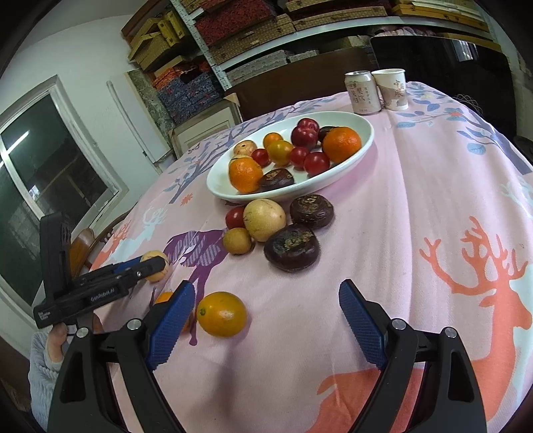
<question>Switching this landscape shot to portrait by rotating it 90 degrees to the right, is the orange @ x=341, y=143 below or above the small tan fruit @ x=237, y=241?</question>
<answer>Below</answer>
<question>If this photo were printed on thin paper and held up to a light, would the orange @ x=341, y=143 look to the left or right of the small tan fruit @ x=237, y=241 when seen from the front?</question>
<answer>Right</answer>
